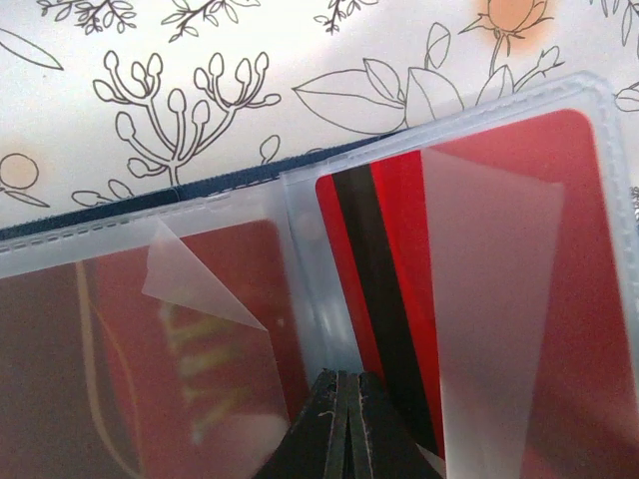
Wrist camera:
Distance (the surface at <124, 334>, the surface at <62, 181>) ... 1.3 inches
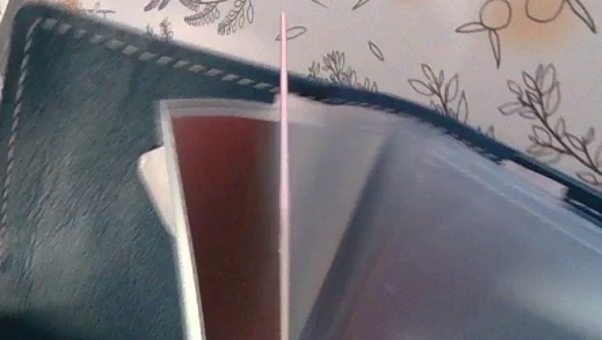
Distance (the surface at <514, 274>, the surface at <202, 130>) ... 2.5 inches
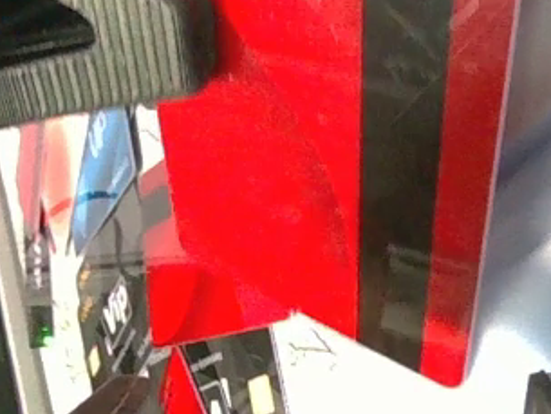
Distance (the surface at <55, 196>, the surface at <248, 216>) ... 10.0 inches
